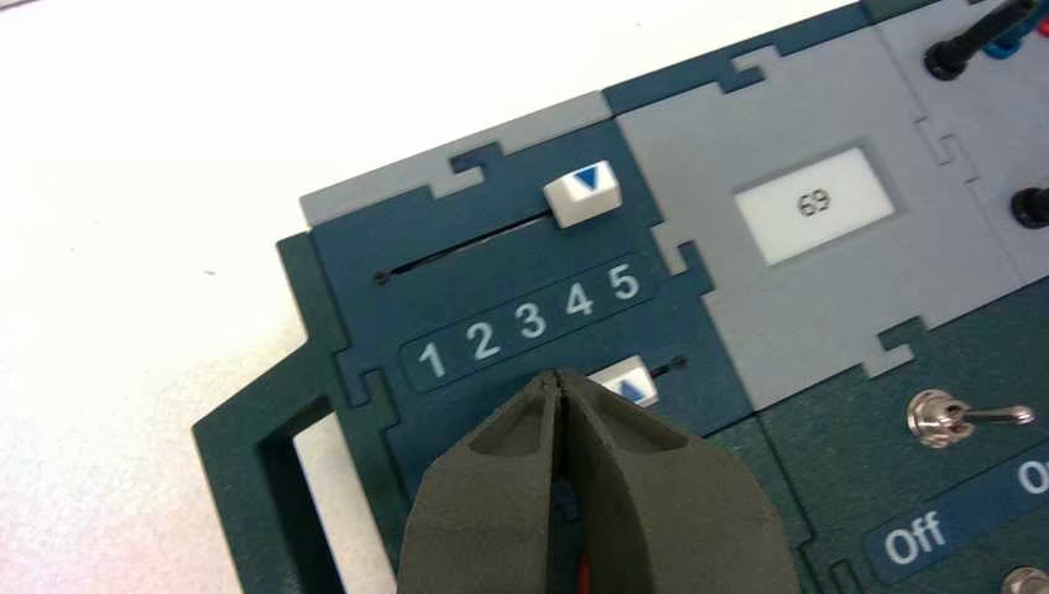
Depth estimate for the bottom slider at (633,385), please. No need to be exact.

15 cm

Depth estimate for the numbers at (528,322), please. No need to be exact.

15 cm

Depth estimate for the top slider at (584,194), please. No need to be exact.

15 cm

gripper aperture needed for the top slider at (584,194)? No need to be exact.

2 cm

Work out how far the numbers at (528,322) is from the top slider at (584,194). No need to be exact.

4 cm

